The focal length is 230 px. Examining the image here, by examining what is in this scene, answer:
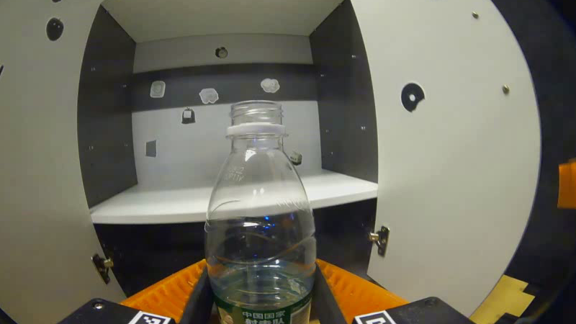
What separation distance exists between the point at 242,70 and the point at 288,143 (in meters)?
0.248

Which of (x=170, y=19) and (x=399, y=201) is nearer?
(x=399, y=201)

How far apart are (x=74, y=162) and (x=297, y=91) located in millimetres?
532

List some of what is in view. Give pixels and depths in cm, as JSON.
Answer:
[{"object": "bottle", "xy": [260, 236], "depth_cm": 10.1}, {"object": "cabinet", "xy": [224, 6], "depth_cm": 37.3}]

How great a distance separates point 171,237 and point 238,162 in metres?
0.491

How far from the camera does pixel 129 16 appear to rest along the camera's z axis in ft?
1.000

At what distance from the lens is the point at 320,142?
619 millimetres

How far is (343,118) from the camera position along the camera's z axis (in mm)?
486

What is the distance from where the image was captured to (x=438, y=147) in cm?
23.9

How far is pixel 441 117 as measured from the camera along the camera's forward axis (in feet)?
0.748

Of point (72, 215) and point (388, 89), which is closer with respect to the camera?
point (72, 215)

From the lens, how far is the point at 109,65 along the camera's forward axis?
315mm

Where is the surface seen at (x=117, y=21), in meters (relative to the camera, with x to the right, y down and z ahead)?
(-0.357, -0.352, 0.300)

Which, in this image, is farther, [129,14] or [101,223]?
[129,14]

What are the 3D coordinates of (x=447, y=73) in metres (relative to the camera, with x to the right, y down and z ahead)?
(0.190, -0.114, 0.202)

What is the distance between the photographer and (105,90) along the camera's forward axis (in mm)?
314

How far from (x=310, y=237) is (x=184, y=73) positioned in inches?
21.67

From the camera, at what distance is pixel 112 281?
0.756ft
